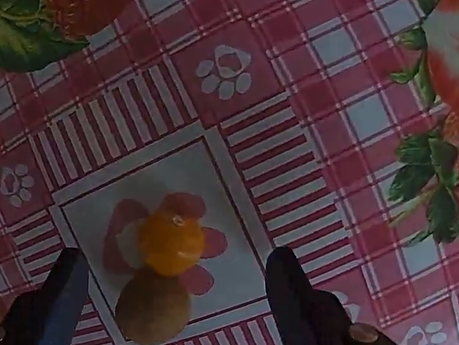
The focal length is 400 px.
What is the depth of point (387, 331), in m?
0.121
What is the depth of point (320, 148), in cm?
12.5
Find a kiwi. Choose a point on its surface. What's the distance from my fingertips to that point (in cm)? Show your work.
Where the fingertips would meet: pixel (178, 266), depth ≈ 12.9 cm
Kiwi: pixel (153, 314), depth ≈ 12.3 cm
Ahead = object depth − fingertip depth = 12.3 − 12.9 = -0.6 cm
Right of the fingertips ≈ -0.8 cm
Down from the fingertips ≈ 1.5 cm
Distance = √(ahead² + right² + down²) = √((-0.6)² + (-0.8)² + 1.5²) = 1.8 cm
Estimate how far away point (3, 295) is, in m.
0.167
